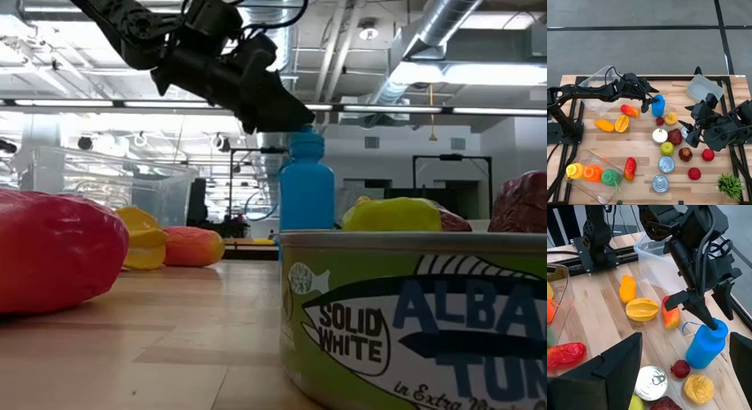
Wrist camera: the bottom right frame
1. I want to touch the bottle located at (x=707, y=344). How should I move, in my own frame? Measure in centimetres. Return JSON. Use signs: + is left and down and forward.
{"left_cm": -8.0, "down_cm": 17.5, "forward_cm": 28.0}
